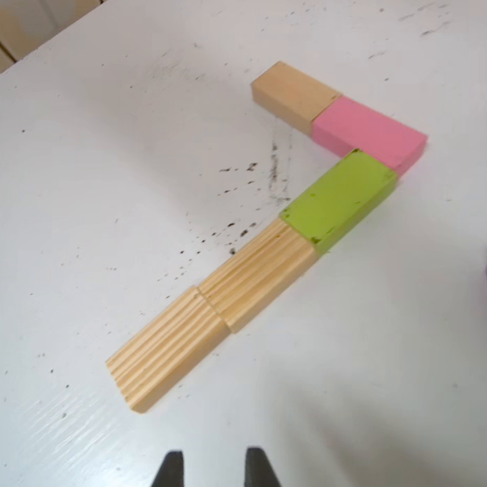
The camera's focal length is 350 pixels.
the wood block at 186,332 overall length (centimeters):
6.1
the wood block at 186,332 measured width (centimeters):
3.1
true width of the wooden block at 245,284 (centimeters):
3.1
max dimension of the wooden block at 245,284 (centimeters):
6.0
